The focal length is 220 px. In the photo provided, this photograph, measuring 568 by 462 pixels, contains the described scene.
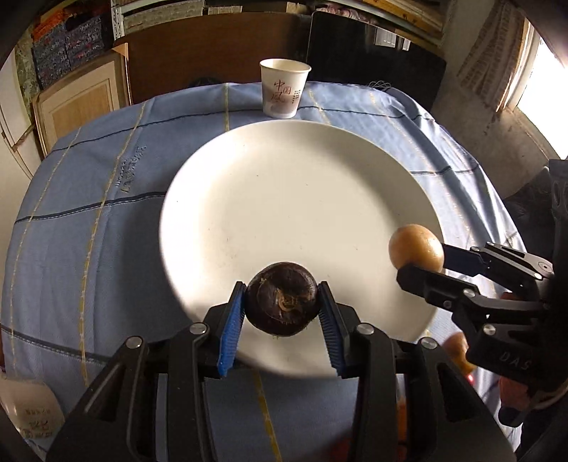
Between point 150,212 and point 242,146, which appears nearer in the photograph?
point 150,212

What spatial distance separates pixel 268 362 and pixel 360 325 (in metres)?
0.062

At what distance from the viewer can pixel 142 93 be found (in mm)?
745

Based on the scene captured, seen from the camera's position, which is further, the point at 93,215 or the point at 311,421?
the point at 93,215

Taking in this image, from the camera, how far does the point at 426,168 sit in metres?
0.288

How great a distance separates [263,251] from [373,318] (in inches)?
4.15

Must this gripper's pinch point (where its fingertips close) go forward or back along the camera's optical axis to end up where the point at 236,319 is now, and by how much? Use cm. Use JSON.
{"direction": "back", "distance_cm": 3.7}

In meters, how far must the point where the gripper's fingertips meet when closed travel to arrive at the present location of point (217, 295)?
0.045

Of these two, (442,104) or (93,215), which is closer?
(93,215)

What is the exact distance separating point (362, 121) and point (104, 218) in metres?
0.412

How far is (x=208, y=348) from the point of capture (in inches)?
2.71

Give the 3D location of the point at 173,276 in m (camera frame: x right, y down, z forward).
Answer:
(-0.069, 0.027, 0.127)

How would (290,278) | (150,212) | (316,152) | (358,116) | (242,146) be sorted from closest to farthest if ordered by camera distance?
(290,278), (150,212), (242,146), (316,152), (358,116)

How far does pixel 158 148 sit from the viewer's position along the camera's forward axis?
241 mm

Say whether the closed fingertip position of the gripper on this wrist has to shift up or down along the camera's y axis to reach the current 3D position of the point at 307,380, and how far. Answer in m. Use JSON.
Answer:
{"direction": "down", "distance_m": 0.073}

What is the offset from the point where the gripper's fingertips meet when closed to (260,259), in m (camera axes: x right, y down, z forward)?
(-0.017, -0.014, 0.045)

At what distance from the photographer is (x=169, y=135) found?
25.6 centimetres

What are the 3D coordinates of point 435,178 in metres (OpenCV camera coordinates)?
(0.249, -0.090, 0.279)

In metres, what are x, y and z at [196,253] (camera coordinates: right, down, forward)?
(-0.064, 0.014, 0.157)

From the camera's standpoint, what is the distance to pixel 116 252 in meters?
0.164

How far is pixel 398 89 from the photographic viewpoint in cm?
96.6

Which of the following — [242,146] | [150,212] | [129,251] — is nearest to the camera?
[129,251]

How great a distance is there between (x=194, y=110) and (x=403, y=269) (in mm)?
355

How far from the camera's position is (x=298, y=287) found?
0.110 metres

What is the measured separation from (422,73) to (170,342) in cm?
159.9

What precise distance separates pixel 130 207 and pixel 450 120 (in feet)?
5.690

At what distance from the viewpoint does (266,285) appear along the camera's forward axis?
0.110 m
